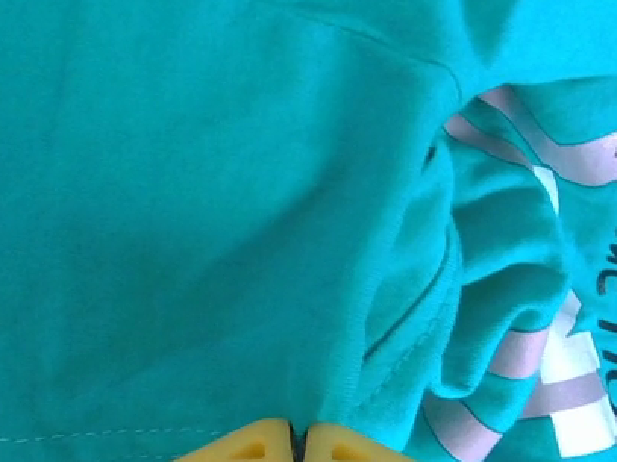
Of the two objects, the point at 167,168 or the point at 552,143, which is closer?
the point at 167,168

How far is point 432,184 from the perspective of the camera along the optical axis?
10.6 cm

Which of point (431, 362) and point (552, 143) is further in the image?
point (552, 143)

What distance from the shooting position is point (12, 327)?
0.10 meters

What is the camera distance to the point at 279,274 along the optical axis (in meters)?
0.10

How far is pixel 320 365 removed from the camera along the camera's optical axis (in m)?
0.10

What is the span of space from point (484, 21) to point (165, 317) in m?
0.08

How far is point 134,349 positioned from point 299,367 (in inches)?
1.17

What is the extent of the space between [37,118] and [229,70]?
36 mm

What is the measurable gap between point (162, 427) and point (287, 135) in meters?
0.05

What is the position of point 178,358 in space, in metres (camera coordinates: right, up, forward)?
(-0.022, -0.022, 0.102)

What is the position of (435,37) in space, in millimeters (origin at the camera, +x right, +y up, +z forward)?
(22, 34, 105)

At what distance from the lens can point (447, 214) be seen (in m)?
0.11

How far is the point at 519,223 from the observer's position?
0.390ft

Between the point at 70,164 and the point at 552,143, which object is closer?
the point at 70,164

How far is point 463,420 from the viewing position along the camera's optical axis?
11.5 cm

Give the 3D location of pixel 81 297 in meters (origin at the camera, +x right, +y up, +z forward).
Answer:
(-0.040, -0.012, 0.104)

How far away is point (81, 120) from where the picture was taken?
0.11 meters

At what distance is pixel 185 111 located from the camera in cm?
10.7
